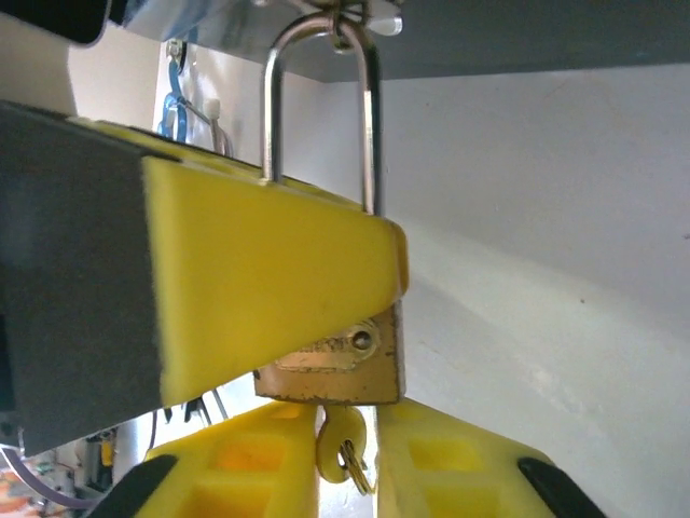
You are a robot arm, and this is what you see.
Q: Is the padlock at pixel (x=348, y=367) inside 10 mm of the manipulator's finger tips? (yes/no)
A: No.
